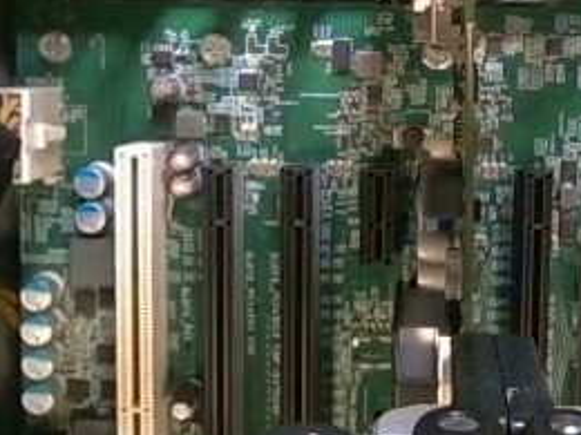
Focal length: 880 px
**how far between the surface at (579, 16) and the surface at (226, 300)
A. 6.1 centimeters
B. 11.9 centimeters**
B

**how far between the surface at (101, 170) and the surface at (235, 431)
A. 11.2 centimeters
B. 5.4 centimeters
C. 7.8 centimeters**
C

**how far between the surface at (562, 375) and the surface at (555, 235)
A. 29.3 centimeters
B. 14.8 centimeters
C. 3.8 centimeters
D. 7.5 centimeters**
C

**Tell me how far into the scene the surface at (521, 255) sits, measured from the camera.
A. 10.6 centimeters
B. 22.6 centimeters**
B

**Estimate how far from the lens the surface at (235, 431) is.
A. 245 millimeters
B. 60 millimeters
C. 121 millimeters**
A

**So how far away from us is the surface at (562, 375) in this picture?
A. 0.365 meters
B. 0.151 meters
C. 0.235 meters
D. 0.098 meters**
C

